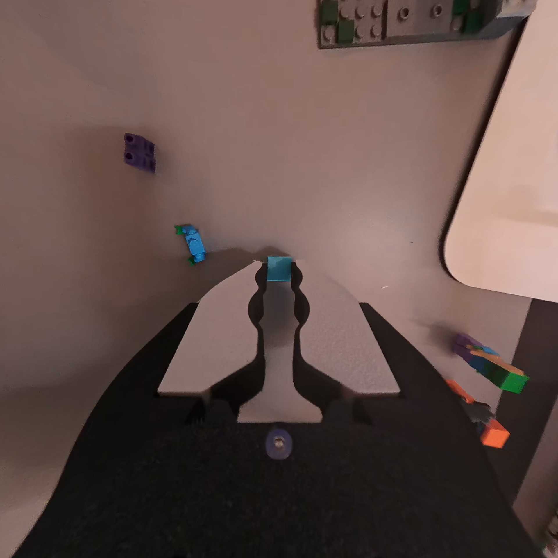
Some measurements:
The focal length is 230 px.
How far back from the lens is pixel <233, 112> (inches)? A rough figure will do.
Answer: 5
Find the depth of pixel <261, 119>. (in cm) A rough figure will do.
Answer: 13
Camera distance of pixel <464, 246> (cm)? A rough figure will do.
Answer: 15
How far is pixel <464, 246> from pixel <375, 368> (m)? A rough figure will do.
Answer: 0.13
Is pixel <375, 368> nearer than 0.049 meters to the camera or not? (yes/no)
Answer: no
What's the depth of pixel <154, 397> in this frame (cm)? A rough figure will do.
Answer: 6
